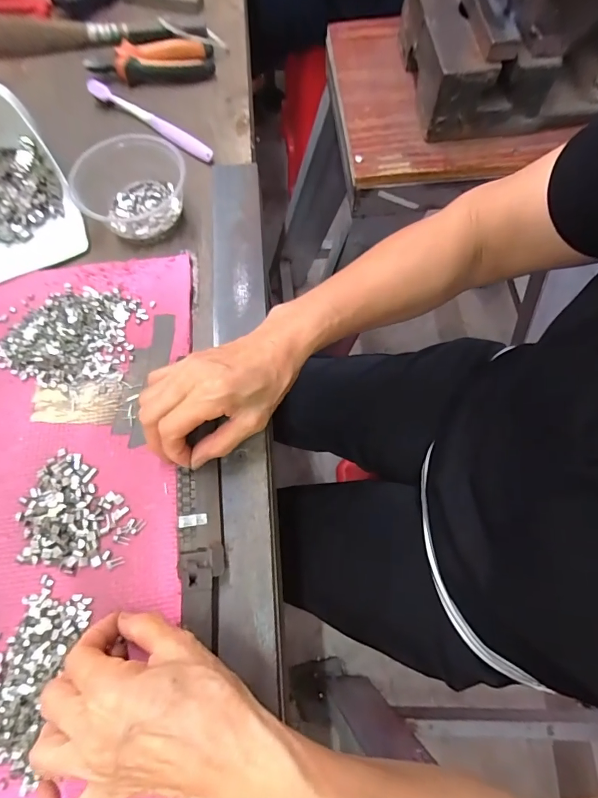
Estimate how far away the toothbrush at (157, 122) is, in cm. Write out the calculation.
Edge pixels: (86, 83), (213, 158)
Actual size across the line of sight ~ 16.9 cm
Size in the image = sqrt((213 - 86)**2 + (158 - 83)**2) = 147 px
Focal length ~ 410 px
Distance = focal length * actual size / size in the image = 410 * 16.9 / 147 = 47.1 cm
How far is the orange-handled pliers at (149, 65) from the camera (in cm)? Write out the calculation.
Edge pixels: (83, 64), (214, 58)
Actual size across the line of sight ~ 16.1 cm
Size in the image = sqrt((214 - 83)**2 + (64 - 58)**2) = 131 px
Distance = focal length * actual size / size in the image = 410 * 16.1 / 131 = 50.4 cm
